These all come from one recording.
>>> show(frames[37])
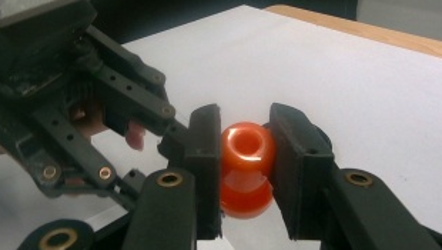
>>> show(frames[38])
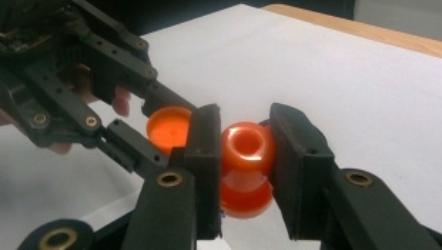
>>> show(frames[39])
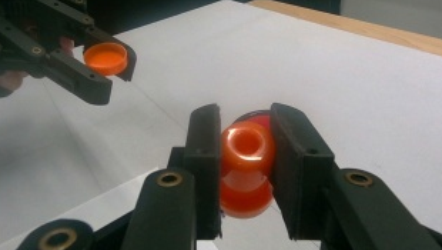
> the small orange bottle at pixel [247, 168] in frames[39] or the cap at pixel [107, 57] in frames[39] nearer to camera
The small orange bottle.
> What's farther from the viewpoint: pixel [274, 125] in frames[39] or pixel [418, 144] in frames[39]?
Pixel [418, 144] in frames[39].
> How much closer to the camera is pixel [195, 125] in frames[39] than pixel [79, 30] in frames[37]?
4.2 centimeters.
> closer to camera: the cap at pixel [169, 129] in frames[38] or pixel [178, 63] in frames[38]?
The cap at pixel [169, 129] in frames[38].
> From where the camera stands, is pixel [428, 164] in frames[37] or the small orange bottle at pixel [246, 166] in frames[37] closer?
The small orange bottle at pixel [246, 166] in frames[37].
